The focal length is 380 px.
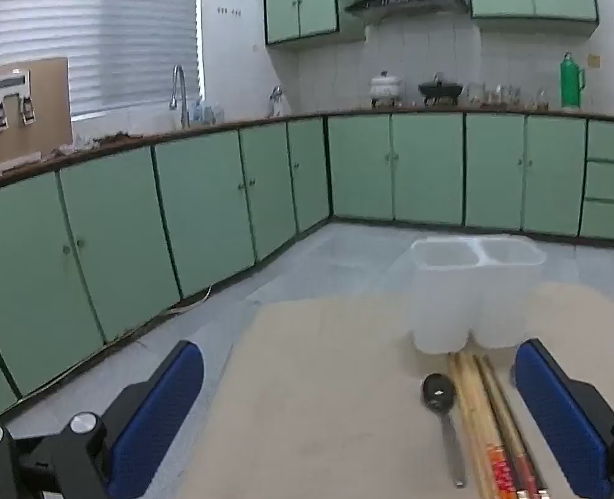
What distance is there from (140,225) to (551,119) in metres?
2.102

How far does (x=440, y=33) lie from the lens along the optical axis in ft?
7.547

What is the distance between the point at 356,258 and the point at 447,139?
2.952ft

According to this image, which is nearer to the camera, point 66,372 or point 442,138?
point 66,372

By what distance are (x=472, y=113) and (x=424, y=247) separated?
6.161 ft

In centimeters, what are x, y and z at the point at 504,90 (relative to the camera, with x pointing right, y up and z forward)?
(113.6, 94.5, 186.8)

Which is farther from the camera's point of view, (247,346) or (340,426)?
(247,346)

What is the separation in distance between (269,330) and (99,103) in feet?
5.775

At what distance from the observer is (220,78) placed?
7.627 ft

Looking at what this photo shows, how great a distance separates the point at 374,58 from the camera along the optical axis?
8.685 feet

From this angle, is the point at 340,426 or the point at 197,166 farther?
the point at 197,166

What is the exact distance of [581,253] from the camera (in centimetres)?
171.2

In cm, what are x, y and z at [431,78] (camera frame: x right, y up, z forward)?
(87.8, 126.1, 246.5)

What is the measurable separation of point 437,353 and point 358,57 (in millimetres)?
2834

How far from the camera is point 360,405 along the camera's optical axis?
0.356 metres

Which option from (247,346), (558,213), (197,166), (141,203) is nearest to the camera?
(247,346)

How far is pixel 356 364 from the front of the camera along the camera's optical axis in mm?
420

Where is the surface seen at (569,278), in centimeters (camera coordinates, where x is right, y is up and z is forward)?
(123.1, -14.7, 147.7)

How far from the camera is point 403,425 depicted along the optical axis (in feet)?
1.054

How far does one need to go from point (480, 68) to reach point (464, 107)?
58.6cm

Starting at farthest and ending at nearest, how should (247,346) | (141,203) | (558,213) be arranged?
(558,213)
(141,203)
(247,346)

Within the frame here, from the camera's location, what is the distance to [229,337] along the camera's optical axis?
1.422m

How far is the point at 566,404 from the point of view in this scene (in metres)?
0.070
